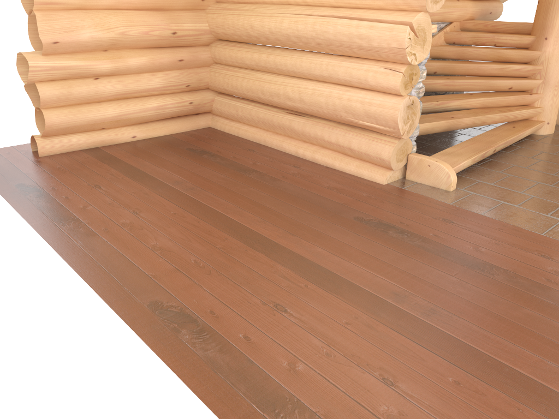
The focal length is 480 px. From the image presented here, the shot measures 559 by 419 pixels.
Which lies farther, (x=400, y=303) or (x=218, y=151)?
(x=218, y=151)

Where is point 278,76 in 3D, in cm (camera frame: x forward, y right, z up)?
(581, -1, 160)

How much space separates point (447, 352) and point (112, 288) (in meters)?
2.05

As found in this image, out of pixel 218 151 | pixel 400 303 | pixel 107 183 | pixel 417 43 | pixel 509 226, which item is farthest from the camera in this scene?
pixel 218 151

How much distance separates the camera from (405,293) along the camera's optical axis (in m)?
3.11

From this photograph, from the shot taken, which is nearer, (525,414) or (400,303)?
(525,414)

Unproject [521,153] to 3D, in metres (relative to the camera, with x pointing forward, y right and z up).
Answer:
(6.01, 3.00, 0.70)

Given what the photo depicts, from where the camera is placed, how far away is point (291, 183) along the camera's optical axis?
16.1 ft

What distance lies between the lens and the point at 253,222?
4044 millimetres

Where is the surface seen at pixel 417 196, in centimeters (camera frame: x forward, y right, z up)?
(463, 132, 12)

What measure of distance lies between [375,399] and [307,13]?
4.09m

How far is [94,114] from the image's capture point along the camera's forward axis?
18.9 ft

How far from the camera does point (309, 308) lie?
2.94 meters

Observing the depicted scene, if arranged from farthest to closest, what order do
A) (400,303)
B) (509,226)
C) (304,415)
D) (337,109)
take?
(337,109) → (509,226) → (400,303) → (304,415)

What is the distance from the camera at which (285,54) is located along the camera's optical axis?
5572 mm

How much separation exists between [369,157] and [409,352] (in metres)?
2.75

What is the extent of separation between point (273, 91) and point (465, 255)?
3.18 meters

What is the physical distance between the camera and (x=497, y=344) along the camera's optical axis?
2.66m

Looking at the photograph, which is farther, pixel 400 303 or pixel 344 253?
pixel 344 253

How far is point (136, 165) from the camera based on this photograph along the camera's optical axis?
534 centimetres

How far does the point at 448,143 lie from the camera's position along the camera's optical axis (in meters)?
6.34

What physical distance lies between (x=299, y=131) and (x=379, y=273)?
9.01 ft

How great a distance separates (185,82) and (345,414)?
5.27 meters
